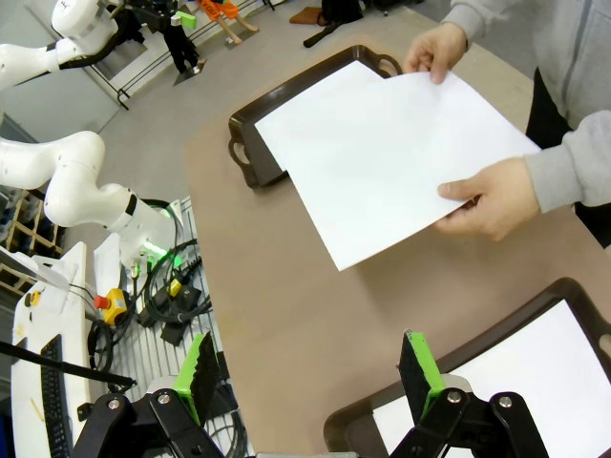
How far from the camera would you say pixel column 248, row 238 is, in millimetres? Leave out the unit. 638
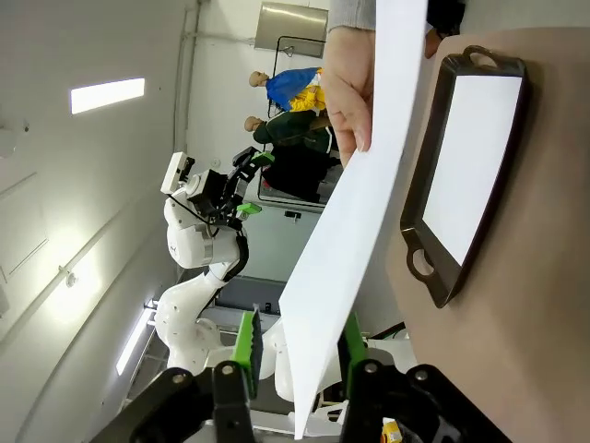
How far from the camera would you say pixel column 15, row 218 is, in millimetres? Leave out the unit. 1616
